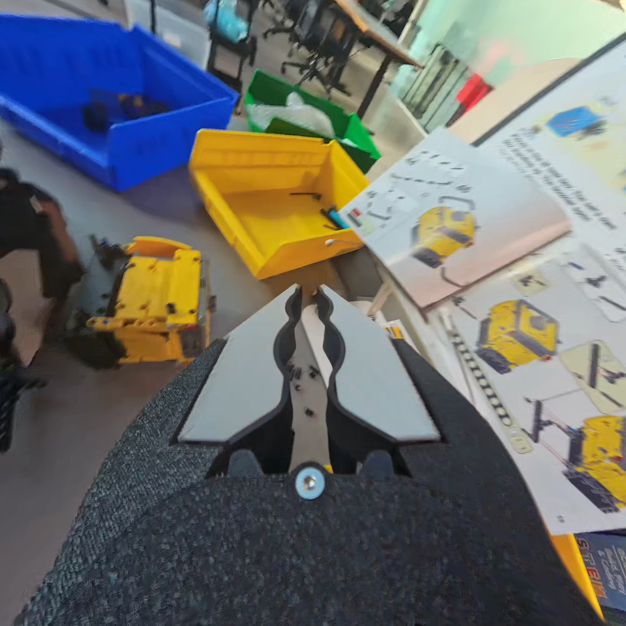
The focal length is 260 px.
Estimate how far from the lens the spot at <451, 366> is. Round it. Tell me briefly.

The camera is separated from the spot at <451, 366> by 0.23 m.

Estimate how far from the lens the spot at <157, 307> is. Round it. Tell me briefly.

The camera is separated from the spot at <157, 307> by 0.23 m.

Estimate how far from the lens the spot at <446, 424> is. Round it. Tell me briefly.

The camera is separated from the spot at <446, 424> by 0.07 m.

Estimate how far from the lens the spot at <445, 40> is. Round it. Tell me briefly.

The camera is separated from the spot at <445, 40> by 4.02 m.

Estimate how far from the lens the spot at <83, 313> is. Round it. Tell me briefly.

The camera is separated from the spot at <83, 313> by 0.21 m.

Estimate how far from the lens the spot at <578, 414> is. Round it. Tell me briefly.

The camera is separated from the spot at <578, 414> by 0.19 m.

